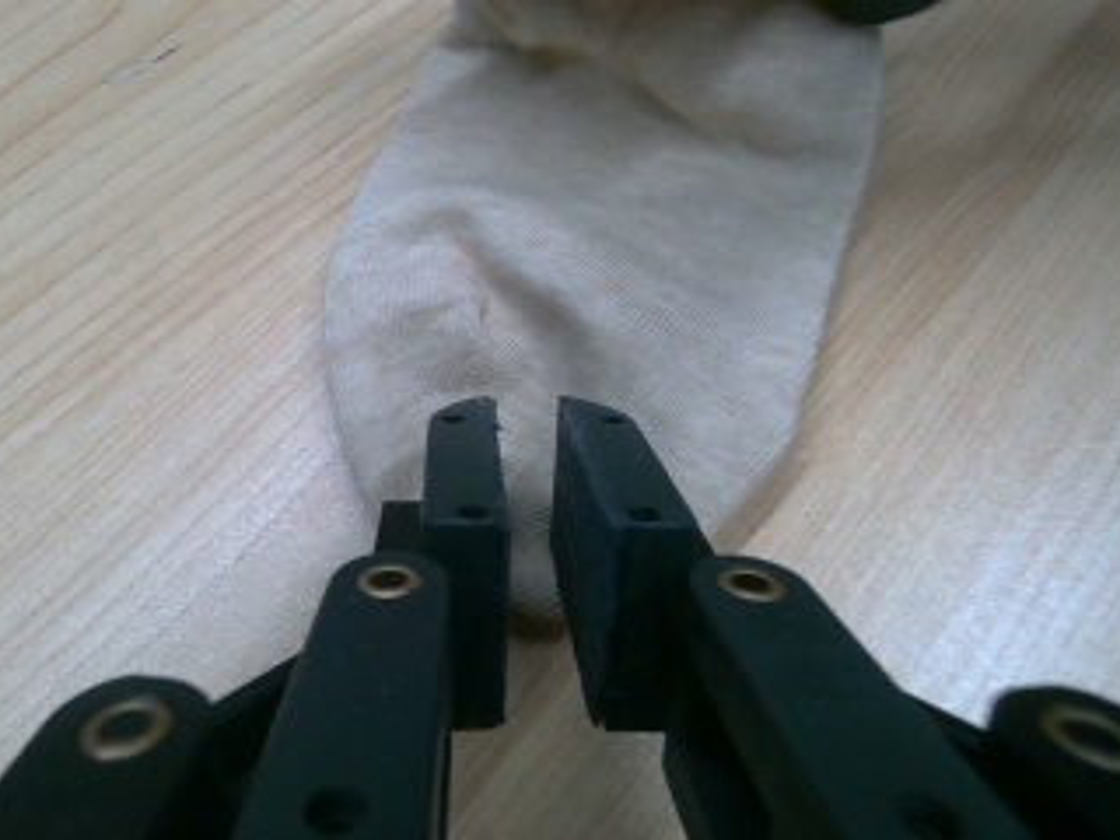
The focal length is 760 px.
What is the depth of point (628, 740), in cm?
10.5
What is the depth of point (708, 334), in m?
0.112
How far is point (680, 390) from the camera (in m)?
0.107
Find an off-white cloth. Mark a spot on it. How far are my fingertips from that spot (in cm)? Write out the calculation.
Where the fingertips would meet: at (516, 470), depth: about 11.4 cm
Off-white cloth: at (593, 236), depth: about 12.6 cm
Forward = object depth - fingertip depth = 12.6 - 11.4 = 1.2 cm
Right of the fingertips: about 1.4 cm
Down from the fingertips: about -3.8 cm
Total distance = sqrt(forward^2 + right^2 + down^2) = sqrt(1.2^2 + 1.4^2 + (-3.8)^2) = 4.2 cm
